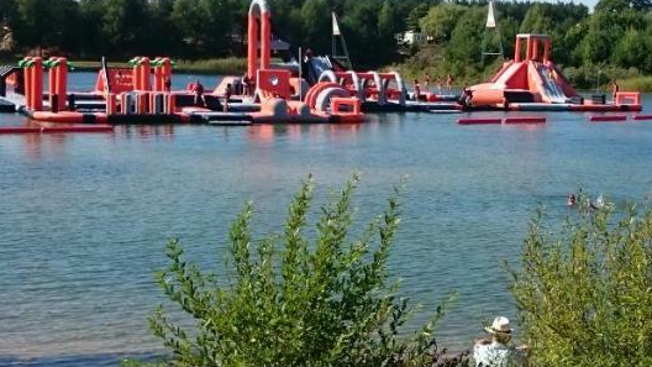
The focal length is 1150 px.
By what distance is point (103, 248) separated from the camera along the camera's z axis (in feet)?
63.3

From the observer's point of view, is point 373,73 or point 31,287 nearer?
point 31,287

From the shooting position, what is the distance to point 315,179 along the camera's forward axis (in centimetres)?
3231

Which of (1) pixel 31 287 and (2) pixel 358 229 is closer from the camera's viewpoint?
(1) pixel 31 287

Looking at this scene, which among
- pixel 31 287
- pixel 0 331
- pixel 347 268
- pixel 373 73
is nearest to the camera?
pixel 347 268

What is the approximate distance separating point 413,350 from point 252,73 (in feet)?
149

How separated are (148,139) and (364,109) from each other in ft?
58.3

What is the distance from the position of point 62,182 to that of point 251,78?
25190mm

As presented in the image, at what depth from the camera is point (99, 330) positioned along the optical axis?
45.3 ft

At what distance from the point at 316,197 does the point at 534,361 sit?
18568 millimetres

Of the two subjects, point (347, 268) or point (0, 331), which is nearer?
point (347, 268)

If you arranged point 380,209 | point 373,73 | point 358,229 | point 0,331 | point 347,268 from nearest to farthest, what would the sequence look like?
point 347,268
point 0,331
point 358,229
point 380,209
point 373,73

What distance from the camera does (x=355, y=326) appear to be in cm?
907

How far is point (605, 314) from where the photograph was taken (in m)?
9.00

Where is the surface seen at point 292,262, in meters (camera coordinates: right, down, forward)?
(-0.26, 0.61, 9.06)

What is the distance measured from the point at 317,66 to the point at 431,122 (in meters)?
7.36

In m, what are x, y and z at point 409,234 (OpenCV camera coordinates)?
(1.53, 0.92, 21.10)

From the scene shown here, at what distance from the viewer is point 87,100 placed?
50.5m

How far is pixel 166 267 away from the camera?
57.0ft

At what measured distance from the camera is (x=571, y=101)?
205ft

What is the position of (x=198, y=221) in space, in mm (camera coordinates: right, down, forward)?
(-2462, 728, 22478)

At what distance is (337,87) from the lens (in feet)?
173

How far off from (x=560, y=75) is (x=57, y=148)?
118 feet
